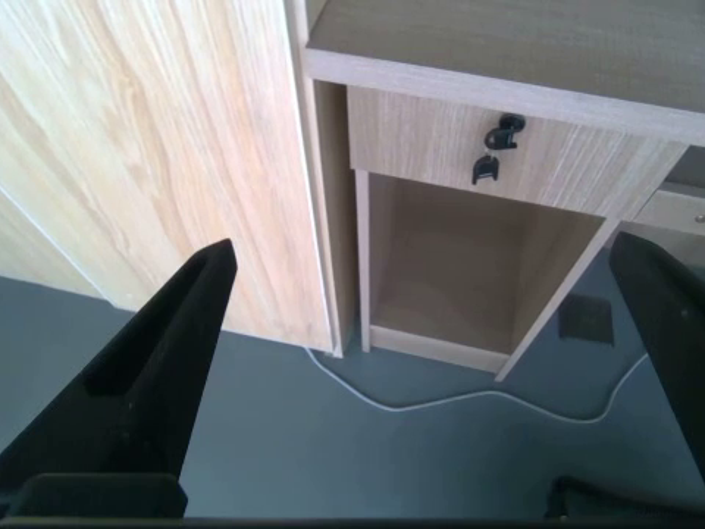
What is the distance between the locked drawer at (x=495, y=147) and the surface at (x=580, y=174), measured point to point (metres)?
0.09 meters

Is the surface at (x=573, y=401) in front of the locked drawer at (x=495, y=147), as seen from the camera? (Y/N)
N

Let me check the distance from the surface at (x=547, y=72) to the surface at (x=134, y=207). [metres]
0.50 meters

Depth reading at the surface at (x=129, y=190) (metres)?
0.58 meters

